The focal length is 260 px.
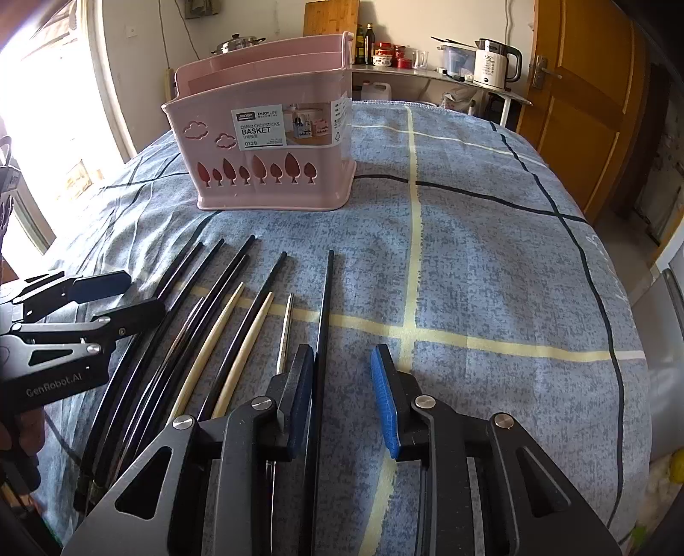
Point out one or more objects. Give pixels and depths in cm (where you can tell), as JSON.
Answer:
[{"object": "kettle", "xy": [496, 64]}, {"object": "wooden door", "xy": [589, 99]}, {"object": "cloth-covered table", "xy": [491, 256], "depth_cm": 16.0}]

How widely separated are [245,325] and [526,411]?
0.160m

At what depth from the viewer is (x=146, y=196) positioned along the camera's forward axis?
247mm

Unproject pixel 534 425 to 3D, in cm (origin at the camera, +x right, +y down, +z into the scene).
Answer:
(10.1, 7.2, 9.5)

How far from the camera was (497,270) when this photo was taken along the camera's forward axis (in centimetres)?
15.2

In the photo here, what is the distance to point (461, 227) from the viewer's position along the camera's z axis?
0.177m

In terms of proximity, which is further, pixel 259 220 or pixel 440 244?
pixel 259 220

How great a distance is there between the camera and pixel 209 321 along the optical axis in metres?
0.143

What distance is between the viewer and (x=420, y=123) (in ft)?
1.105

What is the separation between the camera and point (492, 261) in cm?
15.7

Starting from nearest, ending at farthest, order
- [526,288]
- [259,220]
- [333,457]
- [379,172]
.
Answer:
[333,457]
[526,288]
[259,220]
[379,172]

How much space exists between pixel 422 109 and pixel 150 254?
0.475 m

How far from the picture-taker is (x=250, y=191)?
20.2cm

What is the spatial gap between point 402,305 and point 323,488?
4.03 inches

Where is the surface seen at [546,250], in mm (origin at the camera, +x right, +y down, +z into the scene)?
(167, -30, 164)

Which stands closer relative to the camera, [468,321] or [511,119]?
[468,321]

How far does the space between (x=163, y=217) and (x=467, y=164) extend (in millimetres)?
326

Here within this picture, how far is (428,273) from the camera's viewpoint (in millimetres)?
155
